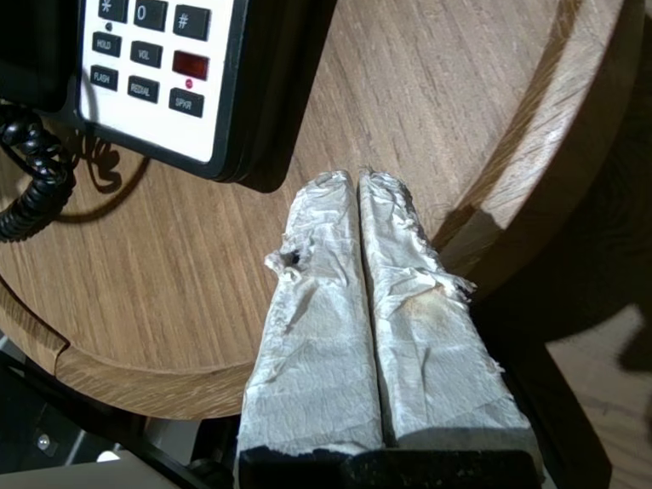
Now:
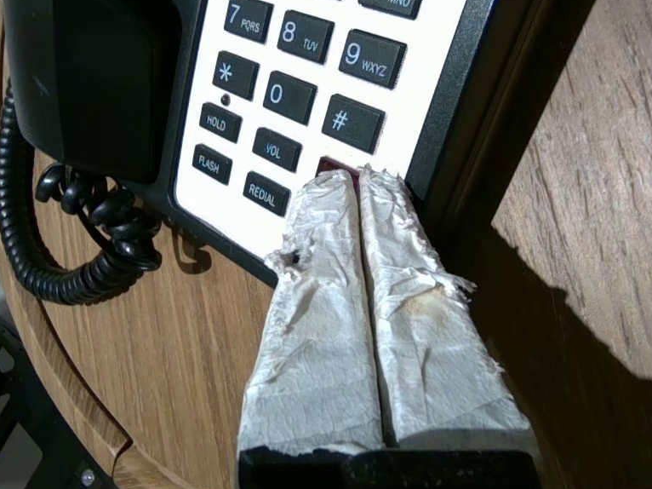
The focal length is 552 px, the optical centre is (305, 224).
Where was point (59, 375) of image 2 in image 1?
[3, 306]
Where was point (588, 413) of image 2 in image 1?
hidden
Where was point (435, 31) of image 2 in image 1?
out of view
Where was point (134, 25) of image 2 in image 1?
out of view
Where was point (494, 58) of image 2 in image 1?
out of view
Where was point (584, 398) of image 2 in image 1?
hidden
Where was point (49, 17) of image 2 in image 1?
out of view
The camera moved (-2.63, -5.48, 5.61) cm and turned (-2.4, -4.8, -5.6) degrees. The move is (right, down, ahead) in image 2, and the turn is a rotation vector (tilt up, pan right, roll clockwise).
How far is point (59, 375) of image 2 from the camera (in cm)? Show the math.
Same point in image 1: (3, 306)
Lens distortion: small
Corrected for the turn = (3, 306) rotated by (2.4, 4.8, 5.6) degrees = (57, 253)
Shift in y = 253 - 375 = -122 px
Pixels from centre = 253 - 224 = 29 px
Depth = (focal length × move down - pixels from centre × move ahead) / shift = (552 × (-5.48) - 29 × 5.61) / (-122) = (-3024.96 - 162.69) / (-122) = -3187.65 / (-122) = 26.1 cm
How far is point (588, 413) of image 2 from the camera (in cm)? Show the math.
Same point in image 1: hidden, so can't triangulate
Depth ≈ 13.1 cm
